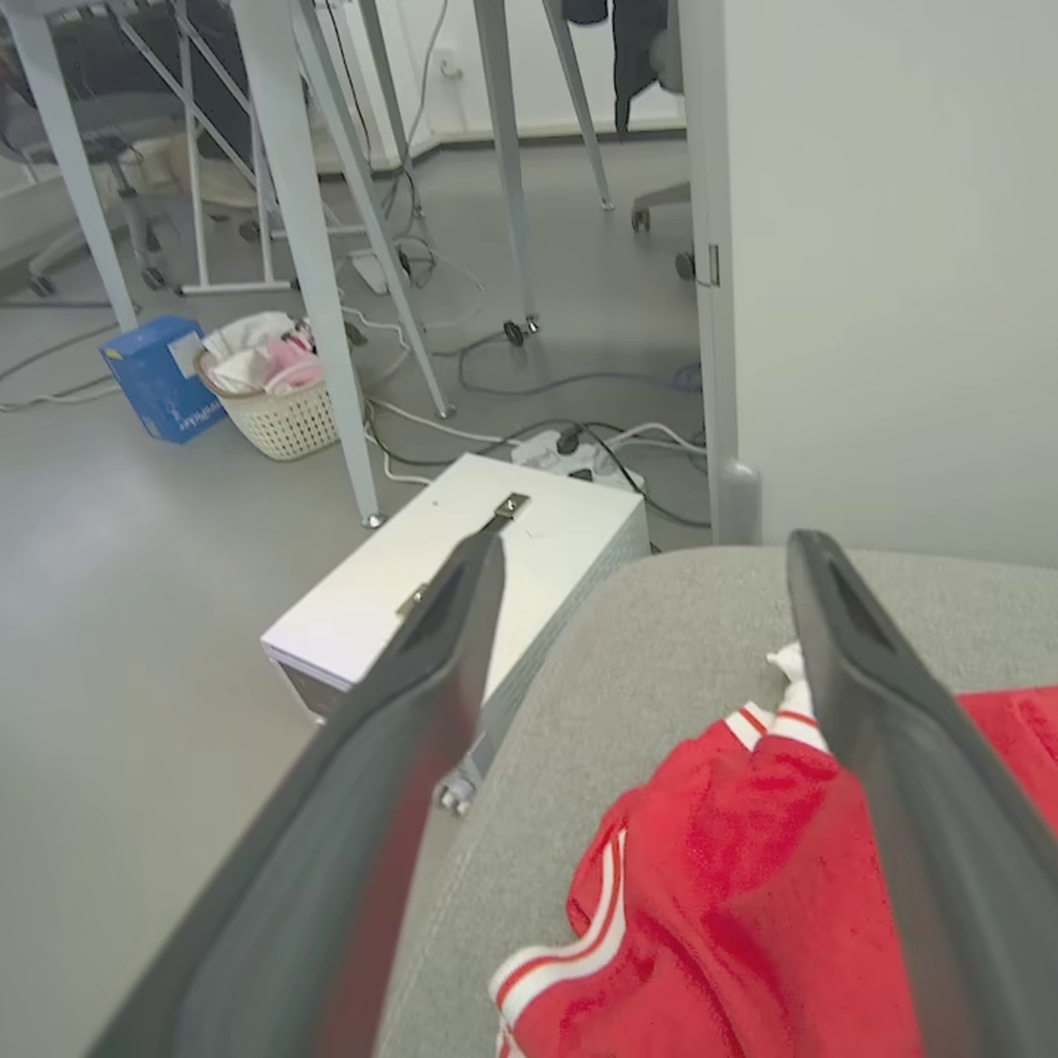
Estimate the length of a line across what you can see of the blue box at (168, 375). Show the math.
Real span ~ 21.4 cm
Opposite edges: (143, 324), (197, 433)
Span in the image = sqrt((197 - 143)**2 + (433 - 324)**2) = 122 px
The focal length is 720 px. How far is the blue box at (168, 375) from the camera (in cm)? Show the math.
Depth = focal length * real span / span in the image = 720 * 21.4 / 122 = 126.3 cm
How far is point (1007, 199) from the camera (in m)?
0.459
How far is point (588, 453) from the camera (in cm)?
110.1
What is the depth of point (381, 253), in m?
1.154
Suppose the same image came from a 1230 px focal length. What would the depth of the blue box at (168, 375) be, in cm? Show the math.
Depth = focal length * real span / span in the image = 1230 * 21.4 / 122 = 215.8 cm
